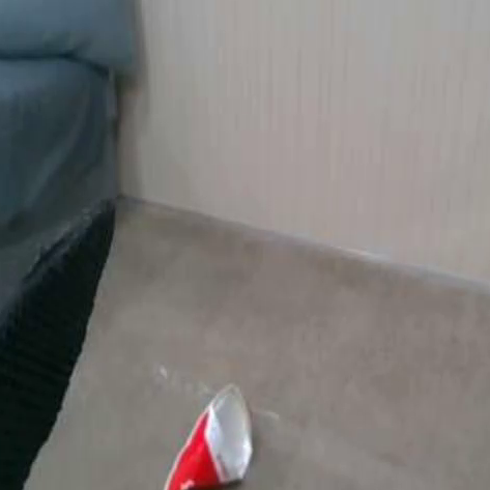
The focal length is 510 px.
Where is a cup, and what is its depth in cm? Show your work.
Pixel: (209, 450)
Endpoints: (187, 439), (245, 471)
Apparent span = sqrt((245 - 187)**2 + (471 - 439)**2) = 66 px
Physical span ~ 8.5 cm
Distance = focal length * physical span / apparent span = 510 * 8.5 / 66 = 65.7 cm
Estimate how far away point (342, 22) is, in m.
1.010
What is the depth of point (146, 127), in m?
1.245
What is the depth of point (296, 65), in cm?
106.9
